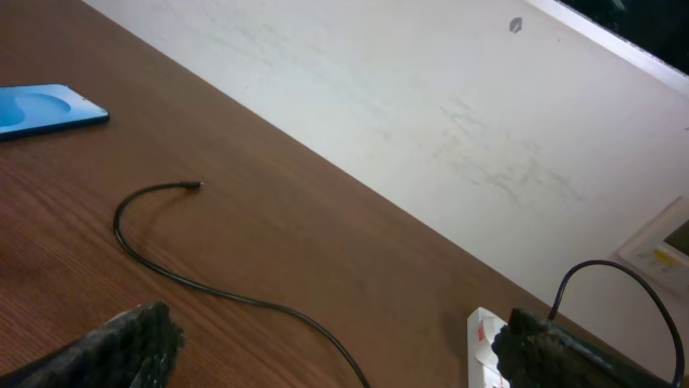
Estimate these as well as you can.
Input: The phone @ 41,108 is to the right of the end effector, true? Write 1 for yes and 0 for no.
Output: 0
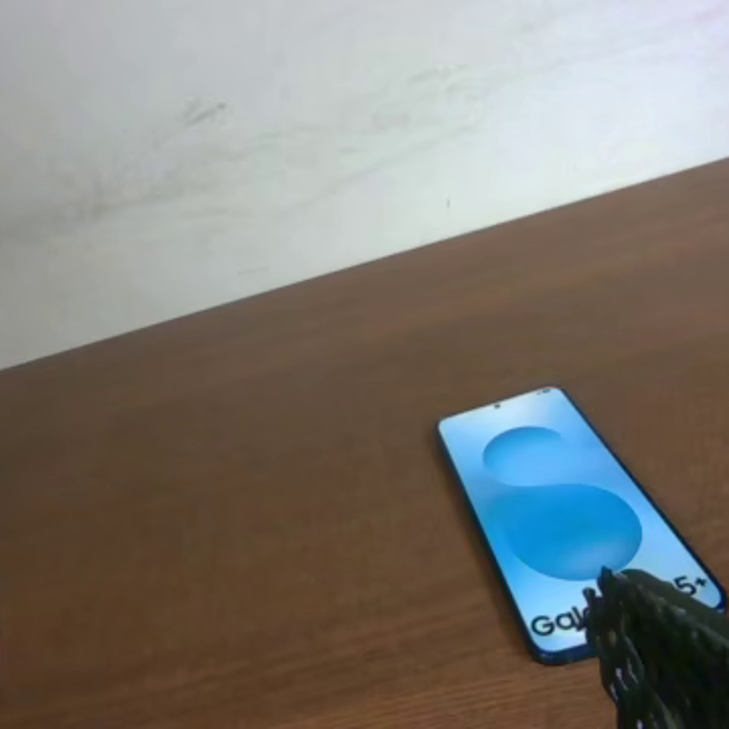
Input: The phone @ 574,523 is to the right of the end effector, true? Write 1 for yes and 0 for no.
Output: 1
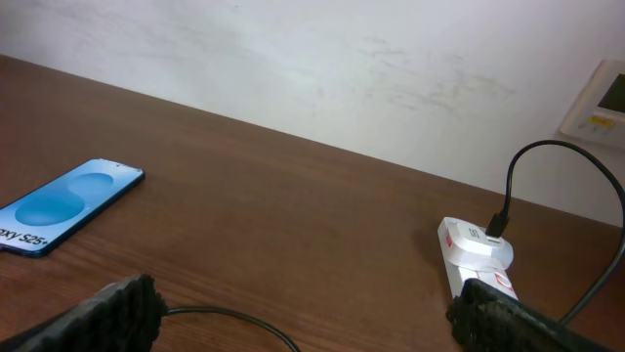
Input: The phone @ 49,214 is to the right of the end effector, true? Write 1 for yes and 0 for no.
Output: 0
